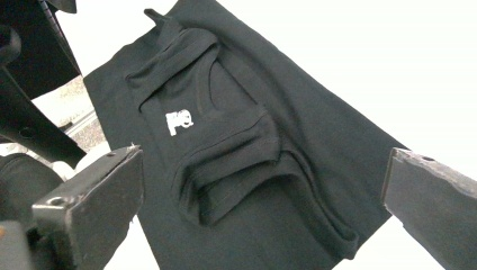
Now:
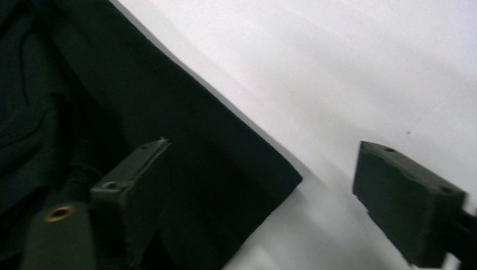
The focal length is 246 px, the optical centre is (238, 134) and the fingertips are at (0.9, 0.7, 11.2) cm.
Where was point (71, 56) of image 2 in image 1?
[241, 79]
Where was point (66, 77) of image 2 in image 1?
[245, 93]
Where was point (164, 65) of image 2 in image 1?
[328, 94]
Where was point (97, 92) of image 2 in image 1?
[269, 106]
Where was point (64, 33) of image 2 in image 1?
[233, 62]
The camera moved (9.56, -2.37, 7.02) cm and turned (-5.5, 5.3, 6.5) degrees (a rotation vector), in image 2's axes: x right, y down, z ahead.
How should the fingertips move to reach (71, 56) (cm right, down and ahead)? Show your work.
Same point in image 1: (241, 79)
Lens distortion: small
With the camera's turn undone = (241, 79) rotated by (5.5, -5.3, -6.5) degrees = (210, 55)
Disparity in x = 210 - 71 = 139 px
Pixels from centre = 210 - 238 = -28 px
Depth = (focal length * move right - pixels from centre * move ahead) / disparity = (246 * 9.56 - (-28) * 7.02) / 139 = (2351.76 - (-196.56)) / 139 = 2548.32 / 139 = 18.3 cm
Right of the camera: about -12.6 cm
Down from the camera: about -5.9 cm
From the fingertips = (right, down, depth) - fingertips = (-12.6, -5.9, 18.3) - (0.9, 0.7, 11.2) = (-13.5, -6.6, 7.1) cm
Between the fingers? no
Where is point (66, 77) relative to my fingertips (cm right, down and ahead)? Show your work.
Same point in image 1: (245, 93)
Lens distortion: small
With the camera's turn undone = (245, 93) rotated by (5.5, -5.3, -6.5) degrees = (216, 69)
Disparity in x = 216 - 66 = 150 px
Pixels from centre = 216 - 238 = -22 px
Depth = (focal length * move right - pixels from centre * move ahead) / disparity = (246 * 9.56 - (-22) * 7.02) / 150 = (2351.76 - (-154.44)) / 150 = 2506.2 / 150 = 16.7 cm
Right of the camera: about -11.8 cm
Down from the camera: about -4.0 cm
From the fingertips = (right, down, depth) - fingertips = (-11.8, -4.0, 16.7) - (0.9, 0.7, 11.2) = (-12.7, -4.7, 5.5) cm
Between the fingers? no
